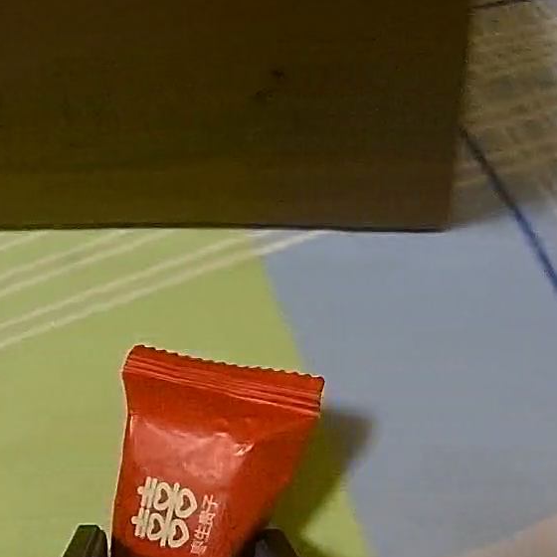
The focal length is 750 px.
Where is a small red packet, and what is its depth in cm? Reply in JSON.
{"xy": [217, 437], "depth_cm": 14.0}
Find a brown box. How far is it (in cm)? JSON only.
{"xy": [228, 33], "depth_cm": 14.3}
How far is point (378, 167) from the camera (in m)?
0.18
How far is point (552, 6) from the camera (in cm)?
22.7
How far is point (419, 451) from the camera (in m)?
0.18
